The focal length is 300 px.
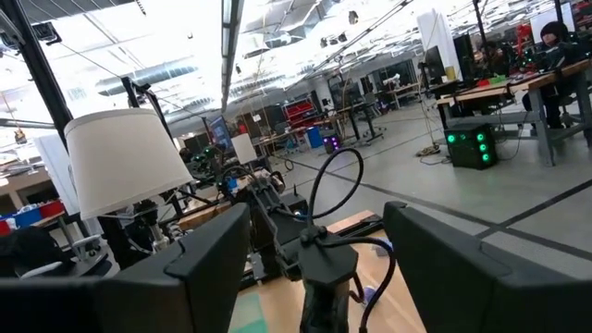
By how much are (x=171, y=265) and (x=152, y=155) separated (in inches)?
26.26

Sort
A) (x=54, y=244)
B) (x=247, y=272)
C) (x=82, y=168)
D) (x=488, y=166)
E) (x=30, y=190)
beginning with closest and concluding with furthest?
(x=82, y=168), (x=247, y=272), (x=54, y=244), (x=488, y=166), (x=30, y=190)

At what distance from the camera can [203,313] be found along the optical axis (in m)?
0.066

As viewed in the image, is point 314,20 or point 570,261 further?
point 314,20

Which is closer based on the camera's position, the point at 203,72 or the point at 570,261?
the point at 570,261

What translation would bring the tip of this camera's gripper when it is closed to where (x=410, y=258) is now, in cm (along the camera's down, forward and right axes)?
(1.0, -1.9, 2.4)

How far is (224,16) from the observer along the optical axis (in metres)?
2.843

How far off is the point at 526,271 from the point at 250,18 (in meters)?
5.262

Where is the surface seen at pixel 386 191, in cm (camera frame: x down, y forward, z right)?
(32.6, 360.1, 109.9)

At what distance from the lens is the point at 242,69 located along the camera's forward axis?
5.364m

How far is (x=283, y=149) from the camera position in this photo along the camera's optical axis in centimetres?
614.1

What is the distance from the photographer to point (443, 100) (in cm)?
352.2

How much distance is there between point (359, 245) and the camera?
2.951 feet

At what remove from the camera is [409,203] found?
3082 millimetres

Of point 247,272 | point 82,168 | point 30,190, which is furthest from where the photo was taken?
point 30,190

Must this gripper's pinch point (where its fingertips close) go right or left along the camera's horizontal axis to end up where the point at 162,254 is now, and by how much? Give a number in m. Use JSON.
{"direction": "left", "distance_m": 0.040}

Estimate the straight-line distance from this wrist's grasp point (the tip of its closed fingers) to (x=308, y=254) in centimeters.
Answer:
27.2

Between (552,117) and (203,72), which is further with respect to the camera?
(203,72)

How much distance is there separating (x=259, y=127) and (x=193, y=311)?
5.597 metres

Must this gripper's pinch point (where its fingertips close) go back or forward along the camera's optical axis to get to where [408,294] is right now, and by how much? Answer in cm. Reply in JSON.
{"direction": "forward", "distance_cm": 51.3}

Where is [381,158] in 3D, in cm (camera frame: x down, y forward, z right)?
(-10.4, 510.4, 147.8)

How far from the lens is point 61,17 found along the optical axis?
2.421 metres

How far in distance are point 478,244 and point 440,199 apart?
10.487ft

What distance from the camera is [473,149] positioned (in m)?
3.303

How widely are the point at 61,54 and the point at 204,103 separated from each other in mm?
2027

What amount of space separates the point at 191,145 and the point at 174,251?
17.709ft

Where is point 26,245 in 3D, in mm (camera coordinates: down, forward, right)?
(666, 2452, -2206)
